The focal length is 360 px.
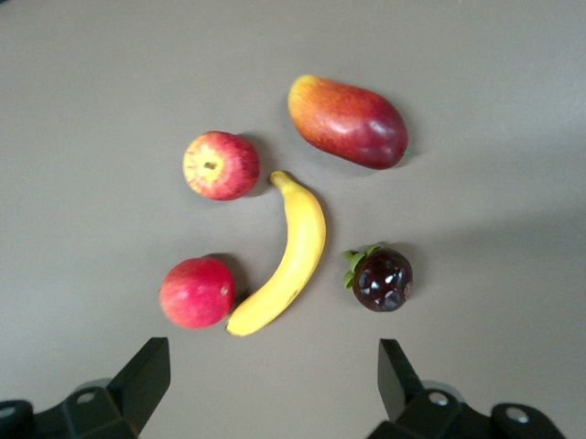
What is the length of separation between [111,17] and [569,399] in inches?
25.08

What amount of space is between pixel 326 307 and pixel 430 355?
0.120 m

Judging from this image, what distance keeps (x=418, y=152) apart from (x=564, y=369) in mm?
252

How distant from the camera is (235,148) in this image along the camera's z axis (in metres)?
0.333

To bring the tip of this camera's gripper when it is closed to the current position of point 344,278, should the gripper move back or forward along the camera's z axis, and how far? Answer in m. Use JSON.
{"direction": "forward", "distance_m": 0.193}

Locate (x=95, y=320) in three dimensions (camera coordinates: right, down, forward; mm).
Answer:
(-277, 134, 487)

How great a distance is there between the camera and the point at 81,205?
1.518 ft

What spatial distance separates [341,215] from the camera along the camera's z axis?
0.376 meters

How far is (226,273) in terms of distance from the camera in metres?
0.386

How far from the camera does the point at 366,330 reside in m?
0.387

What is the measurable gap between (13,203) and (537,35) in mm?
649

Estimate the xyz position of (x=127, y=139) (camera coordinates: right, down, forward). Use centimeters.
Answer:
(-20.5, -10.2, 42.9)

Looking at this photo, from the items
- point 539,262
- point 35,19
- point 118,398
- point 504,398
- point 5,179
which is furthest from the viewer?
point 5,179

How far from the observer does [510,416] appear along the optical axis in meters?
0.095

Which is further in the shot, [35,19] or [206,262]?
[35,19]

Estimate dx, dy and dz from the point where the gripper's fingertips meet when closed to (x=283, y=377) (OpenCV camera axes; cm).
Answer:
(-0.5, 12.2, 25.9)

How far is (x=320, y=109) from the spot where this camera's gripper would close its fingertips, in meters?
0.222

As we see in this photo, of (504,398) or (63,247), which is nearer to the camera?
(504,398)

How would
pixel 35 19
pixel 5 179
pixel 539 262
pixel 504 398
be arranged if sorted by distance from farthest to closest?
pixel 5 179
pixel 35 19
pixel 504 398
pixel 539 262

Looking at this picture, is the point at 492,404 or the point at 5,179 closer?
the point at 492,404

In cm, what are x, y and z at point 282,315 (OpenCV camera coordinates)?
(-1.6, 10.7, 41.1)

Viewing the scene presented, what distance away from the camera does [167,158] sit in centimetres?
41.9

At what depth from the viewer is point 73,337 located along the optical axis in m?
0.502

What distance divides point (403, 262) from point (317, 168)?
0.131 m

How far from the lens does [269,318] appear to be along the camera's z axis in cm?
37.9

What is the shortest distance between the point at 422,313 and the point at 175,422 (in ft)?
1.184

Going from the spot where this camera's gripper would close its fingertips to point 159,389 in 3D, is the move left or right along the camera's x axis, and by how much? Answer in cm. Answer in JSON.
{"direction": "left", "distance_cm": 4.5}
